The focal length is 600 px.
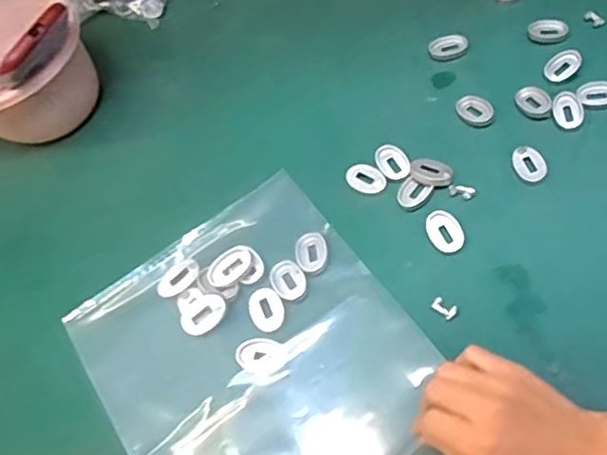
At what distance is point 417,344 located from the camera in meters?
0.438

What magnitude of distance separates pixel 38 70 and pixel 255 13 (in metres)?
0.230

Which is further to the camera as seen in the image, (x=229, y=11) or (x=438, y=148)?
(x=229, y=11)

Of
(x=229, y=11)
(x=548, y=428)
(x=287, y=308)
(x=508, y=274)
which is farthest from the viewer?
(x=229, y=11)

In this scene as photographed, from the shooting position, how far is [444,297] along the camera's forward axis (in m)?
0.457

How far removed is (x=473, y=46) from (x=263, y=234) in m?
0.278

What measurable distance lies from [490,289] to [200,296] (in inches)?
9.42

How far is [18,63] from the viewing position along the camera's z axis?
568mm

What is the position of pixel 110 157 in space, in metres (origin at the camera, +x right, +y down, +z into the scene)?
(-0.182, -0.070, 0.663)

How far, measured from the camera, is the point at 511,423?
31.2cm

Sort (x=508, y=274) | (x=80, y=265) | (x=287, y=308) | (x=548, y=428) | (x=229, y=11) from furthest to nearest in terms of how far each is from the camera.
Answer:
(x=229, y=11)
(x=80, y=265)
(x=287, y=308)
(x=508, y=274)
(x=548, y=428)

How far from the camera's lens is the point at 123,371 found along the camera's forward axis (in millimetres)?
514

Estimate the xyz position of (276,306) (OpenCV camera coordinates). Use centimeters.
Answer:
(-1.7, 6.4, 50.0)

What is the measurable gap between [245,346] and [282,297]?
0.047m

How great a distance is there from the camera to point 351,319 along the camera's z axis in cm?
47.2

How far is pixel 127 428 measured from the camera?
19.35 inches

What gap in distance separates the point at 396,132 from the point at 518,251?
6.62 inches

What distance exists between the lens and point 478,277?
458mm

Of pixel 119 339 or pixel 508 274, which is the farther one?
pixel 119 339

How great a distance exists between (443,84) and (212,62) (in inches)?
10.27

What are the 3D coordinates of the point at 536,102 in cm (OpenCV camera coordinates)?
(21.4, -11.6, 51.8)

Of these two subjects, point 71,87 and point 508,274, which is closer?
point 508,274

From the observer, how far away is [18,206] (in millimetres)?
651
